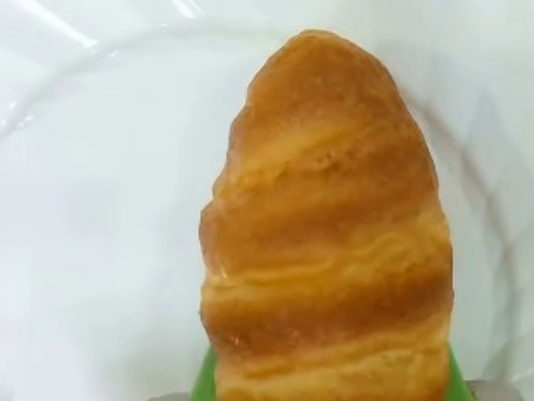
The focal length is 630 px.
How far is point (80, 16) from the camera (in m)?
0.135
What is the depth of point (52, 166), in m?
0.147
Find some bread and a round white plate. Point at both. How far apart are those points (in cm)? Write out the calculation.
Bread: pixel (324, 227), depth ≈ 11.3 cm
Round white plate: pixel (44, 123), depth ≈ 14.4 cm
Gap in the image plane ≈ 6.9 cm
Depth gap = 14.4 - 11.3 = 3.1 cm
Distance = √(gap in the image plane² + depth gap²) = √(6.9² + 3.1²) = 7.6 cm
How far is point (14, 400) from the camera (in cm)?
16.2
